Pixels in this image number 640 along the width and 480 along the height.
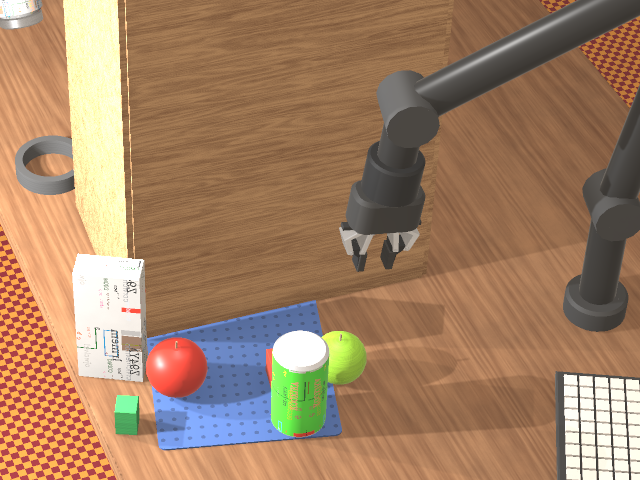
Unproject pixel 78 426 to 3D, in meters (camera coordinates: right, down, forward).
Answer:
(-0.420, 0.325, 3.484)

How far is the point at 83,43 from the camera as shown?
7.819ft

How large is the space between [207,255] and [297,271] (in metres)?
0.13

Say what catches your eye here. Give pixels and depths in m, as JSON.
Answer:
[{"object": "can", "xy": [299, 383], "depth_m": 2.318}, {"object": "box", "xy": [110, 317], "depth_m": 2.376}]

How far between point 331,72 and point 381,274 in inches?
14.08

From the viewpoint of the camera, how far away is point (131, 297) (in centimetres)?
234.9

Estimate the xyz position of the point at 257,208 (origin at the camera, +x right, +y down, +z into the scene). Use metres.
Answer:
(-0.075, -0.038, 2.416)

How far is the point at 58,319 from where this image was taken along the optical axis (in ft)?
8.27

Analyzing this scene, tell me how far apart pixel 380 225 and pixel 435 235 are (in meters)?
0.31

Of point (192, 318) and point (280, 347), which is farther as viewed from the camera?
point (192, 318)

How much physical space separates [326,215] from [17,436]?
1.19 meters

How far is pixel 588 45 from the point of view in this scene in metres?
4.35

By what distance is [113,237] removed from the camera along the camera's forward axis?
246.2cm

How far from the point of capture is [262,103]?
2.31 m

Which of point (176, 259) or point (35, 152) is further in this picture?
point (35, 152)

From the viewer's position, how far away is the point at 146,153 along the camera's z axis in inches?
90.41

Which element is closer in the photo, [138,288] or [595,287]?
[138,288]

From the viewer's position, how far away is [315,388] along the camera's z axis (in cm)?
233.2
